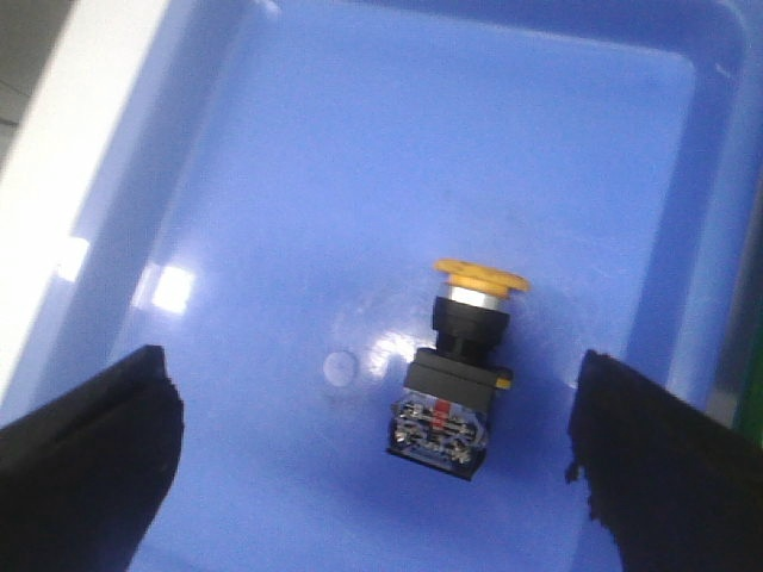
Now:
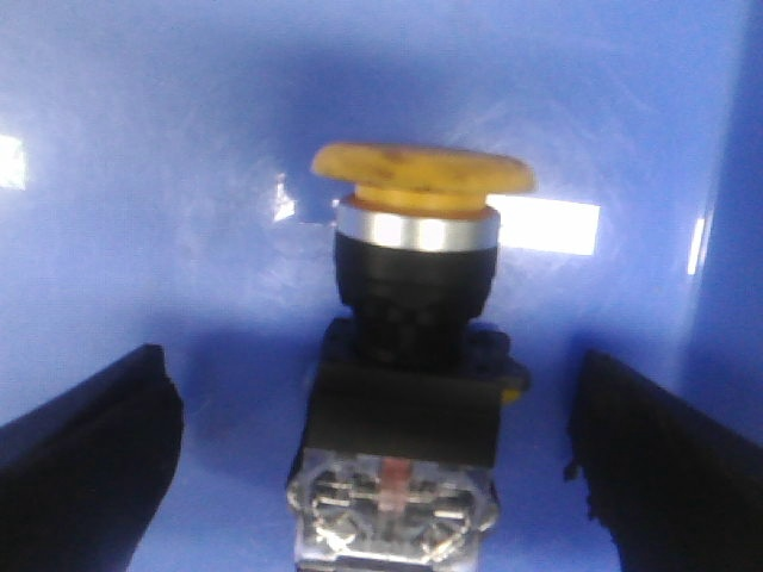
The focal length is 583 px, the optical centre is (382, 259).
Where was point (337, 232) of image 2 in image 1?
[437, 296]
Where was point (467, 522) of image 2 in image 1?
[472, 441]
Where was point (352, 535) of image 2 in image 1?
[415, 435]
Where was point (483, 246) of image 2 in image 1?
[501, 310]
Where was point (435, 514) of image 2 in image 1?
[458, 433]
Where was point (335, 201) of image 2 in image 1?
[437, 289]
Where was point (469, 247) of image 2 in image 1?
[494, 308]
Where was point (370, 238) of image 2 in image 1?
[450, 297]
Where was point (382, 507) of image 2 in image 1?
[433, 425]
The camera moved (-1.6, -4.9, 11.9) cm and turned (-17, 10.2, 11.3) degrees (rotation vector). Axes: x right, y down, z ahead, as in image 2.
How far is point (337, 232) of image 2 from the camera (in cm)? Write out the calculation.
Match in image 1: (437, 296)
Lens distortion: small
Without the rotation = (437, 296) rotated by (17, -10.2, -11.3) degrees = (322, 120)
Shift in y = 120 - 232 = -112 px
Pixels from centre = 120 - 259 = -139 px
Depth = (focal length × move down - pixels from centre × move ahead) / shift = (583 × (-4.9) - (-139) × 11.9) / (-112) = (-2856.7 - (-1654.1)) / (-112) = -1202.6 / (-112) = 10.7 cm
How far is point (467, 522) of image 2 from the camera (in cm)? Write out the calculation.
Match in image 1: (472, 441)
Lens distortion: small
Without the rotation = (472, 441) rotated by (17, -10.2, -11.3) degrees = (381, 252)
Shift in y = 252 - 522 = -270 px
Pixels from centre = 252 - 259 = -7 px
Depth = (focal length × move down - pixels from centre × move ahead) / shift = (583 × (-4.9) - (-7) × 11.9) / (-270) = (-2856.7 - (-83.3)) / (-270) = -2773.4 / (-270) = 10.3 cm
